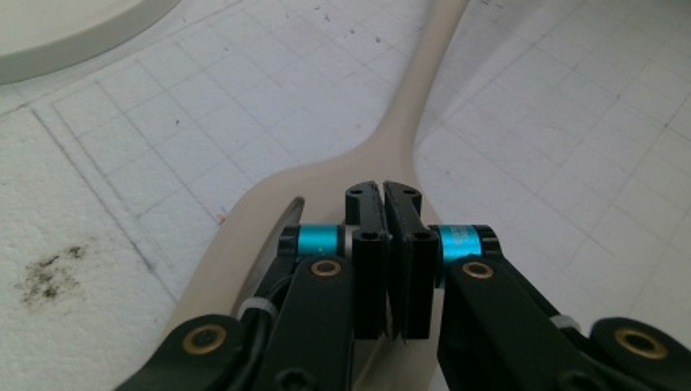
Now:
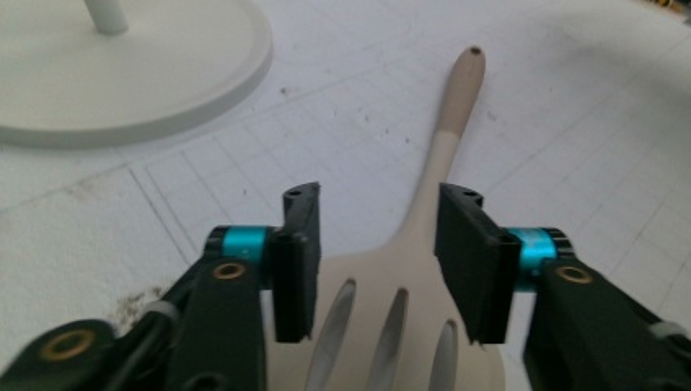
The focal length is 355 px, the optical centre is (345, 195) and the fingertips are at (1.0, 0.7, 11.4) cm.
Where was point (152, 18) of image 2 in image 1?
out of view
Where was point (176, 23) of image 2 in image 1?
out of view
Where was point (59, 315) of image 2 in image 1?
out of view
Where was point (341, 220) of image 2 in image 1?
[297, 143]
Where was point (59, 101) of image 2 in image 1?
out of view
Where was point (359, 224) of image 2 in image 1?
[319, 145]
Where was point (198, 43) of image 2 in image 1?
out of view
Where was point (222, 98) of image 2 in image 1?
[140, 9]
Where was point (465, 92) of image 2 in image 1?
out of view
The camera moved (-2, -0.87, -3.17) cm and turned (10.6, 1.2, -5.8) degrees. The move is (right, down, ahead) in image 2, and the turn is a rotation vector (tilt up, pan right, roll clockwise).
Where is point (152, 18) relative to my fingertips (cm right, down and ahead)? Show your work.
Same point in image 1: out of view, so can't triangulate
Estimated depth ≈ 25.3 cm
Right of the camera ≈ -13.9 cm
Down from the camera ≈ -12.8 cm
Offset = (right, down, depth) - fingertips = (-13.9, -12.8, 25.3) - (1.0, 0.7, 11.4) = (-14.9, -13.5, 13.9) cm
Would closing now pinch that exact spot? no
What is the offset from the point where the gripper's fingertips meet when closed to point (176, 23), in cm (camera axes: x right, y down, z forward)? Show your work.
Same point in image 1: out of view, so can't triangulate
Estimated depth ≈ 25.4 cm
Right of the camera = (x - centre x) · depth / focal length = (176 - 345) · 25.4 / 355 = -12.1 cm
Down from the camera = (y - centre y) · depth / focal length = (23 - 195) · 25.4 / 355 = -12.3 cm
Offset = (right, down, depth) - fingertips = (-12.1, -12.3, 25.4) - (1.0, 0.7, 11.4) = (-13.1, -13.0, 14.0) cm
Would closing now pinch that exact spot? no
